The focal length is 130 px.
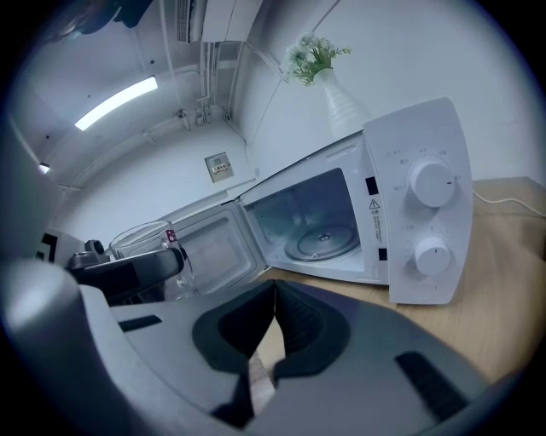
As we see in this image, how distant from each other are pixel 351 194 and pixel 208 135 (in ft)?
10.550

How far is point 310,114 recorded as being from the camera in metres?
0.980

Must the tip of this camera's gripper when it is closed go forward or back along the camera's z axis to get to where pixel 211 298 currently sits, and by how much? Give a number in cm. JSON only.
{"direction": "back", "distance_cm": 3.9}

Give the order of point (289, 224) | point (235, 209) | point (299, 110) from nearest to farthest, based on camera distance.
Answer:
1. point (235, 209)
2. point (289, 224)
3. point (299, 110)

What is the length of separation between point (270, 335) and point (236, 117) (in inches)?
129.14

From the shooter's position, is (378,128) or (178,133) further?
(178,133)

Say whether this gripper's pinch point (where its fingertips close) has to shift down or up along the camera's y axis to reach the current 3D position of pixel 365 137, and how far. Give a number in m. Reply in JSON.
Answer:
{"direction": "up", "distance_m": 0.135}

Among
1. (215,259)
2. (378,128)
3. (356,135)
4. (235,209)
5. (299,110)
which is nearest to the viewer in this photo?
(378,128)

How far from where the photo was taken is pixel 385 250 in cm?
15.2

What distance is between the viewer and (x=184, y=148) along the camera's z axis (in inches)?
84.78

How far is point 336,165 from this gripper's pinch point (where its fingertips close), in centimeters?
16.2

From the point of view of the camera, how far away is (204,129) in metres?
2.288

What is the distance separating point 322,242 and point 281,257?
12.7cm

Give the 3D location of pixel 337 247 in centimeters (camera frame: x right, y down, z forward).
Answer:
(15.0, 7.2, 29.5)

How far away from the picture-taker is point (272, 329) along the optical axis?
20.0 centimetres

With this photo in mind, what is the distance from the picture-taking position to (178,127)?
2.013 metres

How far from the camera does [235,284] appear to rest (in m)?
0.341

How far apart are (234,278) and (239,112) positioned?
9.677 ft

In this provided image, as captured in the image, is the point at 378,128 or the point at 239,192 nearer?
the point at 378,128

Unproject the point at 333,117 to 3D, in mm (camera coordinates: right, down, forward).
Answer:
(136, -236, 242)

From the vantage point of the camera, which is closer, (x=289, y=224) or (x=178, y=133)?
(x=289, y=224)

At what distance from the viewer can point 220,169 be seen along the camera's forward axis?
2.482 meters

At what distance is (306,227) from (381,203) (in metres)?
0.380

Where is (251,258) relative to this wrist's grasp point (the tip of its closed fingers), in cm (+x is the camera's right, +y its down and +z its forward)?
(-6.9, 7.0, 27.1)

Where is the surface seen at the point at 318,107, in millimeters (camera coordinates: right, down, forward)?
(365, -955, 878)

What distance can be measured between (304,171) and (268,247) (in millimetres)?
283

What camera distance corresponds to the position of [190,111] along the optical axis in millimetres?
1776
